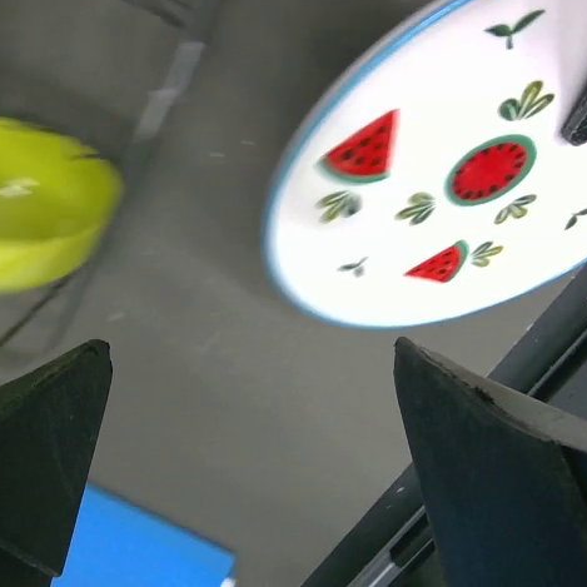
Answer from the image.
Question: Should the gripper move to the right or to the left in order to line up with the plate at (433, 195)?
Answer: right

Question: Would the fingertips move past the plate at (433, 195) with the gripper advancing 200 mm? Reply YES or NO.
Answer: YES

